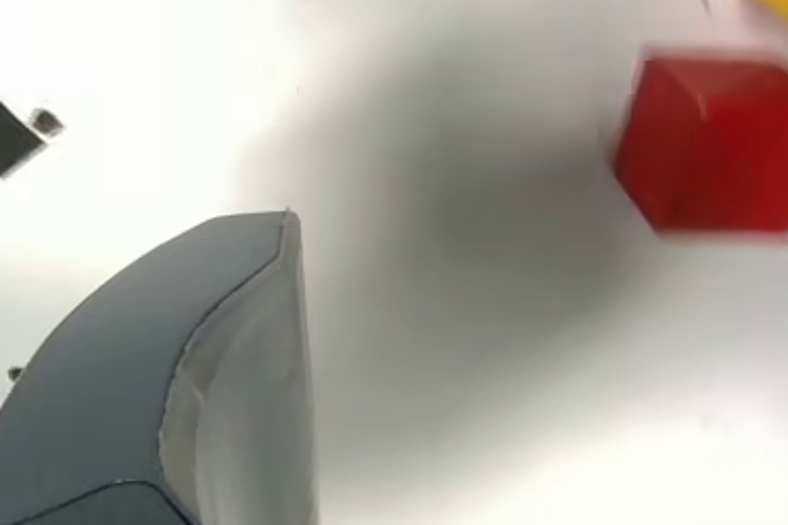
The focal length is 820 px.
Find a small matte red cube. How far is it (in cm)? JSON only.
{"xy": [730, 137], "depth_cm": 21.1}
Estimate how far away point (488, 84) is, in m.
0.242
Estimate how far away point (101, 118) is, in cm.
24.4
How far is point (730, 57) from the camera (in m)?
0.234
